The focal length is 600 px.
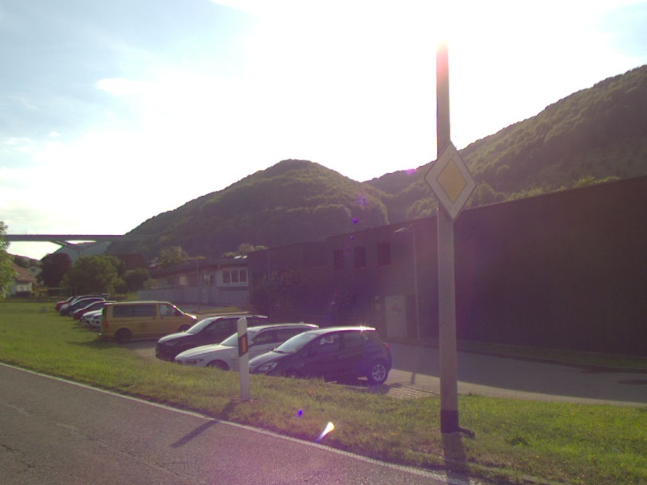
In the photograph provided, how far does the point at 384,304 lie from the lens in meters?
29.9

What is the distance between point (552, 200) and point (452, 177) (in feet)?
57.6

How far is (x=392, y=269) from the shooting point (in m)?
31.4

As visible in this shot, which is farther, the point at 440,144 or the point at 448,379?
the point at 448,379

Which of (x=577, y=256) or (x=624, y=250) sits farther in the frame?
(x=577, y=256)

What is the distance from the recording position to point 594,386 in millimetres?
13889

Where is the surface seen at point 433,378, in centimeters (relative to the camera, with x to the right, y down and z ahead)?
(305, 365, 1633)

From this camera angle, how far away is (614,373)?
1629 cm

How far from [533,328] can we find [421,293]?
23.5 ft

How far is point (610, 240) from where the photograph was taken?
65.3 ft

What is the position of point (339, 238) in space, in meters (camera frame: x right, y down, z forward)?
(1.03, -0.20, 36.30)

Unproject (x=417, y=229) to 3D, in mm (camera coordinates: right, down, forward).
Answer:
(4707, -603, 29798)

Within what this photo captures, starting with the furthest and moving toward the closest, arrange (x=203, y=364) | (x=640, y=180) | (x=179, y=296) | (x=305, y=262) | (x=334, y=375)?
(x=179, y=296), (x=305, y=262), (x=640, y=180), (x=203, y=364), (x=334, y=375)

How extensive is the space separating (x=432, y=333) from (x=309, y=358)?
590 inches

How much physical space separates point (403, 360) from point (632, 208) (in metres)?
8.90

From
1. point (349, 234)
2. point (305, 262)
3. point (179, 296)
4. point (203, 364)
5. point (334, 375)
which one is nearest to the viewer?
point (334, 375)

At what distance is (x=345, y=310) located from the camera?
3313cm

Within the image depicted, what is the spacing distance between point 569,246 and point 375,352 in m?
9.90

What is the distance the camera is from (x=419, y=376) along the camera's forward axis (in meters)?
16.8

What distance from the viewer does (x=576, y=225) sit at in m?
21.1

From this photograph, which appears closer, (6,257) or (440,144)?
(440,144)

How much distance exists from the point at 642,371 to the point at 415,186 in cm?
1290

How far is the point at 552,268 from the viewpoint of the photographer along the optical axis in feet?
72.2
